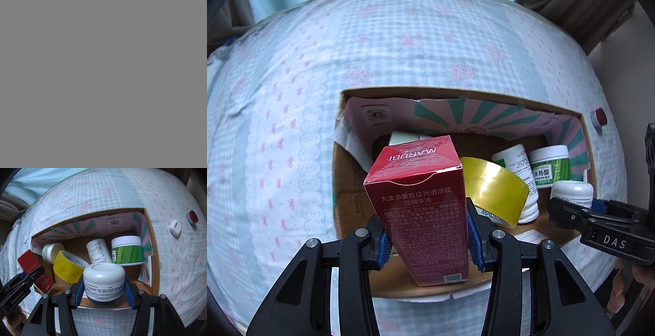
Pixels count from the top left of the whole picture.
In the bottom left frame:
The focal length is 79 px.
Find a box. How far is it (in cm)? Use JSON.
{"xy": [154, 245], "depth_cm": 10.4}
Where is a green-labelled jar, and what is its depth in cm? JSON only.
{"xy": [128, 250], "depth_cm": 14.0}
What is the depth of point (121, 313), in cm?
19.6
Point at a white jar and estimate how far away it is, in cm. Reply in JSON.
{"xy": [103, 279], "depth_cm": 7.9}
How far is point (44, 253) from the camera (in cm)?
18.0
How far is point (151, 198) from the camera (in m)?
0.186
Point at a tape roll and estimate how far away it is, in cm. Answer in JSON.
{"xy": [67, 270], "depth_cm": 14.0}
